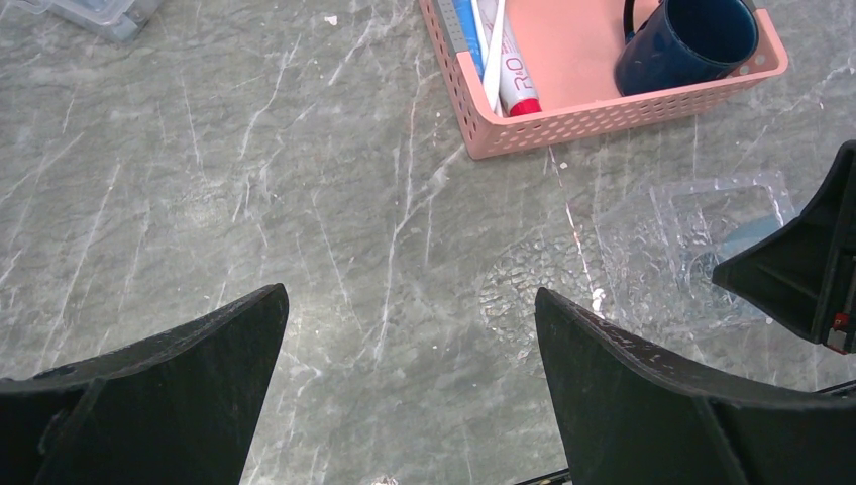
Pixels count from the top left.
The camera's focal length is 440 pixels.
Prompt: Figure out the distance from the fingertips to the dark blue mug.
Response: roughly 0.359 m

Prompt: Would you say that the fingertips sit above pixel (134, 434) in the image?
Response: Yes.

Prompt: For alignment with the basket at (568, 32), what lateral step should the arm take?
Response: 0.149 m to the right, approximately.

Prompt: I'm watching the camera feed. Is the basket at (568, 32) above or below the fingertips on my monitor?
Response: In the picture, the basket at (568, 32) is above the fingertips.

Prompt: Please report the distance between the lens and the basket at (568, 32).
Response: About 0.448 m from the camera.

